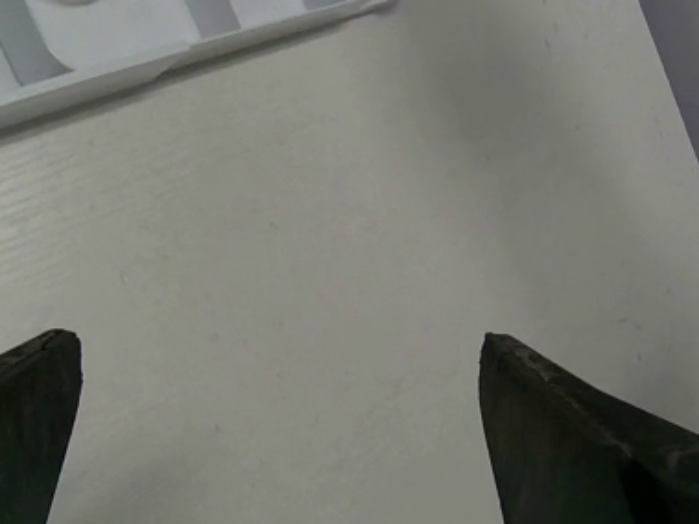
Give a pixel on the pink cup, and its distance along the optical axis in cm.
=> Can't see any pink cup.
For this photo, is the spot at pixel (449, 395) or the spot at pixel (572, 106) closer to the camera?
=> The spot at pixel (449, 395).
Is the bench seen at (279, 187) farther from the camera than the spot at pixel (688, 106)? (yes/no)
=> No.
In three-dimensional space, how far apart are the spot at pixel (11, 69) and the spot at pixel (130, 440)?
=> ~16.9 cm.
